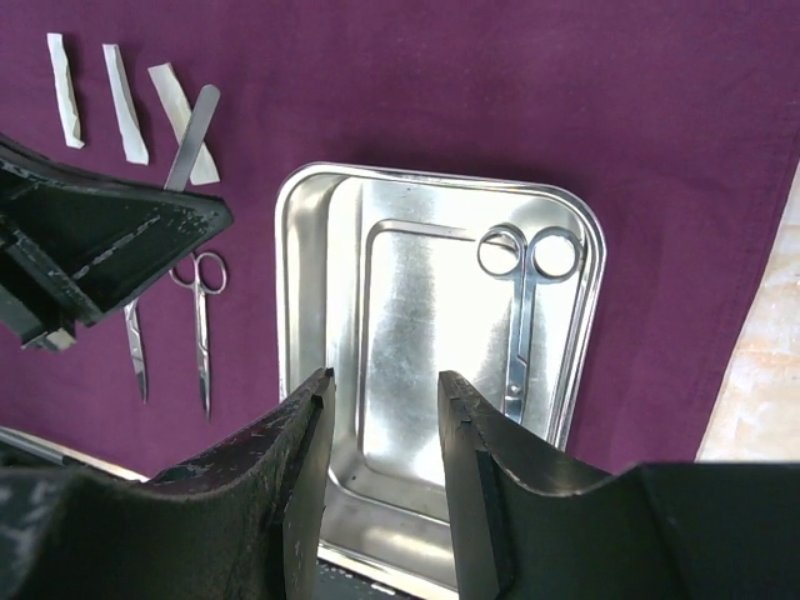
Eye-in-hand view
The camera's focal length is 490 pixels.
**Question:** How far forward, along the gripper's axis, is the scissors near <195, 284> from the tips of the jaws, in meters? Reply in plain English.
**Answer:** Moving straight along its axis, the tool tip reaches the level of the scissors near <195, 284> after 0.149 m.

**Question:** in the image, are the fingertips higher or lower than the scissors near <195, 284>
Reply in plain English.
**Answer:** In the image, the fingertips appear lower than the scissors near <195, 284>.

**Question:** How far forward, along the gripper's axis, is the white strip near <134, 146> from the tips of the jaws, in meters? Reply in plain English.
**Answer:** Moving straight along its axis, the tool tip reaches the level of the white strip near <134, 146> after 0.205 m.

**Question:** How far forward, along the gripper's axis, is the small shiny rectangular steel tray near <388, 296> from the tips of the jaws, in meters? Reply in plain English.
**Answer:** Moving straight along its axis, the tool tip reaches the level of the small shiny rectangular steel tray near <388, 296> after 0.110 m.

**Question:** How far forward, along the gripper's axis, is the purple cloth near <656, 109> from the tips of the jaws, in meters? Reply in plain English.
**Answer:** Moving straight along its axis, the tool tip reaches the level of the purple cloth near <656, 109> after 0.123 m.

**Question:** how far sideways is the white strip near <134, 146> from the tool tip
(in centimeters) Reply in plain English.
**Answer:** The TCP must translate sideways to align with the white strip near <134, 146>, by 17.1 cm left.

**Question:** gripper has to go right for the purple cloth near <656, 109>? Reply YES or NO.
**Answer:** YES

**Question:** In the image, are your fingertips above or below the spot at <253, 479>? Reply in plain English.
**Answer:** In the image, the fingertips are above the spot at <253, 479>.

